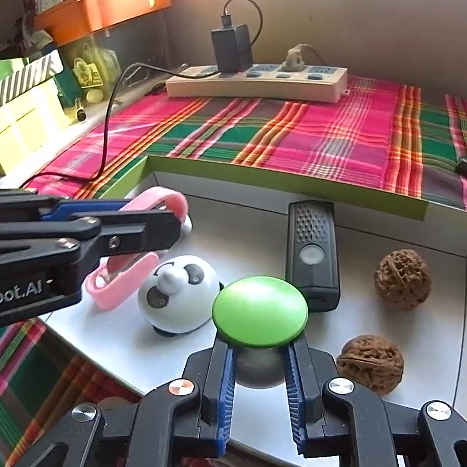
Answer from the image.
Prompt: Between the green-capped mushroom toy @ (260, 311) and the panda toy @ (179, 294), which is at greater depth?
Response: the panda toy

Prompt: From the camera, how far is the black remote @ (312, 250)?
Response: It's roughly 16.2 cm from the lens.

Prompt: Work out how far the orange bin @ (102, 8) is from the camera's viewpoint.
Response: Approximately 36.1 cm.

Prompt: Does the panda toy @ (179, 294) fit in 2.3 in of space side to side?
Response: yes

